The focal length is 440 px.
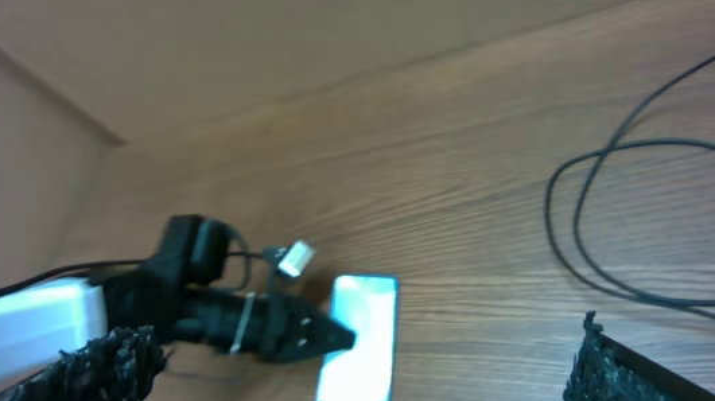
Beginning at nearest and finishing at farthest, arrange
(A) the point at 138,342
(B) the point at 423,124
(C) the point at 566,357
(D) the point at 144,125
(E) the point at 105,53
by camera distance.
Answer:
(A) the point at 138,342, (C) the point at 566,357, (B) the point at 423,124, (E) the point at 105,53, (D) the point at 144,125

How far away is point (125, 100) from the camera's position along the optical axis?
887 mm

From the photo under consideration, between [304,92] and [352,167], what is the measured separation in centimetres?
22.9

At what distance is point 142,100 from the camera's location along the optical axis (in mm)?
881

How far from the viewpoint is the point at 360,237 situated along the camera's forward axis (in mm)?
579

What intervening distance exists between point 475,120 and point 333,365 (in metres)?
0.363

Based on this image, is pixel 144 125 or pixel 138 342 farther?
pixel 144 125

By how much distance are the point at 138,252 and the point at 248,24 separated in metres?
0.441

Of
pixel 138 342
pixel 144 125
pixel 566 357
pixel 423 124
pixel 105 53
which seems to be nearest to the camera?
pixel 138 342

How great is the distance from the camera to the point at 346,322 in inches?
20.39

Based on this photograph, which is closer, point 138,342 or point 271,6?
point 138,342

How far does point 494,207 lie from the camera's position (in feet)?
1.679

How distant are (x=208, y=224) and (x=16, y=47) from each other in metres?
0.658

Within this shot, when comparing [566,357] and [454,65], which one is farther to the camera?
[454,65]

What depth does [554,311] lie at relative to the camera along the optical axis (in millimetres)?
427

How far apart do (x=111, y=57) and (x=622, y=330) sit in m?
0.881

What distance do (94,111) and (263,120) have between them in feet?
1.319

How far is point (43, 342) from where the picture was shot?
314mm

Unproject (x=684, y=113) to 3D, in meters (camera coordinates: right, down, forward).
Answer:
(0.358, -0.095, 0.464)

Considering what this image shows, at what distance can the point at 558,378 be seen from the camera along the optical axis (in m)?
0.398

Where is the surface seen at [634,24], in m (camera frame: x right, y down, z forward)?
(0.359, -0.227, 0.550)

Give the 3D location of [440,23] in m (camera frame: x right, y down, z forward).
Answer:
(0.125, -0.265, 0.645)

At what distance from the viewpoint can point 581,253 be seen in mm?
441
